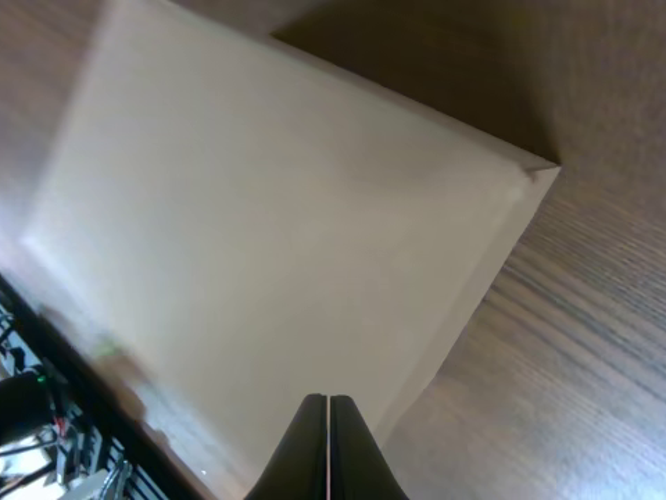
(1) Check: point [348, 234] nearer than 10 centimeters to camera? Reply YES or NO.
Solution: NO
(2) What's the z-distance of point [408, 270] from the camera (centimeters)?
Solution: 14.2 centimeters
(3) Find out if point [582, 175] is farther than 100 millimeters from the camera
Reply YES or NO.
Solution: YES
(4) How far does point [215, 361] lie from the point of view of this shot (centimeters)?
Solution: 19.6 centimeters
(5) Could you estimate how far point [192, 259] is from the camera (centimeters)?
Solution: 19.5 centimeters
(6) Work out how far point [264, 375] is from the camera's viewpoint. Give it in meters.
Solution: 0.182 meters
